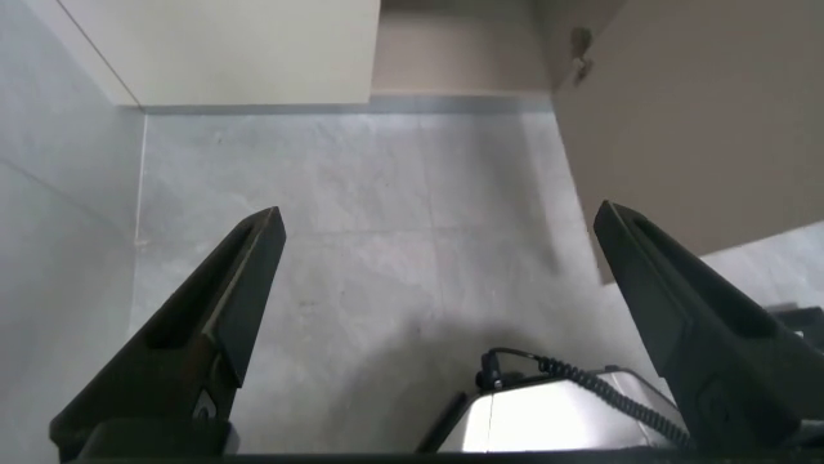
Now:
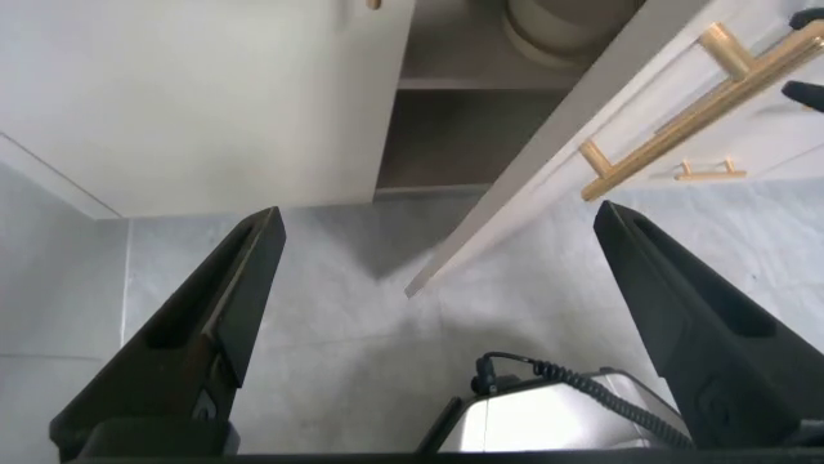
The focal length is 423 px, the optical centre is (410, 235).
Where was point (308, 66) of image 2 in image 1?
out of view
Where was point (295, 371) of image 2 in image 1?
[293, 254]
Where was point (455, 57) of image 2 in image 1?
out of view
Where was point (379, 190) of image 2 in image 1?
[371, 87]
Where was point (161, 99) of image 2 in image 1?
out of view
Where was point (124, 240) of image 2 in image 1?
[140, 132]
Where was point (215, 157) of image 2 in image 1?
[223, 25]
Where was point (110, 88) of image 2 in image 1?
out of view
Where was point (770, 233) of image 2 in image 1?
hidden
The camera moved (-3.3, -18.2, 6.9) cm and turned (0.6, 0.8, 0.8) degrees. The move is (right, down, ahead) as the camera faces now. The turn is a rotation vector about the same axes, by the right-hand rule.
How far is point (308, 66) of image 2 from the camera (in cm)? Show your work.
Same point in image 1: out of view, so can't triangulate
Depth ~ 37.9 cm
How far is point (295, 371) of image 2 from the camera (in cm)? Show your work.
Same point in image 1: (293, 254)
Lens distortion: small
With the camera's turn undone = (293, 254) rotated by (-0.6, -0.8, -0.8) degrees = (287, 260)
Disparity in y = 260 - 371 = -111 px
Pixels from centre = 260 - 235 = 25 px
Depth = (focal length * move down - pixels from centre * move ahead) / disparity = (423 * (-18.2) - 25 * 6.9) / (-111) = (-7698.6 - 172.5) / (-111) = -7871.1 / (-111) = 70.9 cm
